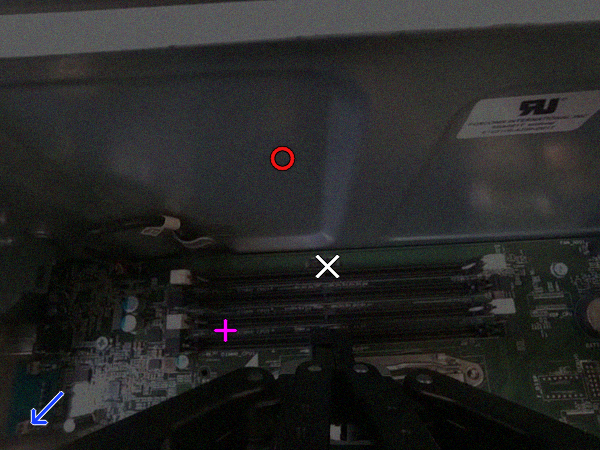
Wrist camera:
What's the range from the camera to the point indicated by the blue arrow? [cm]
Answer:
16.5 centimeters.
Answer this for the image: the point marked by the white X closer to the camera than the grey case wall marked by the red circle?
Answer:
No.
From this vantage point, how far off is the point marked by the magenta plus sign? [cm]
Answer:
17.9 centimeters.
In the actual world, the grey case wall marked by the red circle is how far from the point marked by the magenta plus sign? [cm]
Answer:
10.5 centimeters.
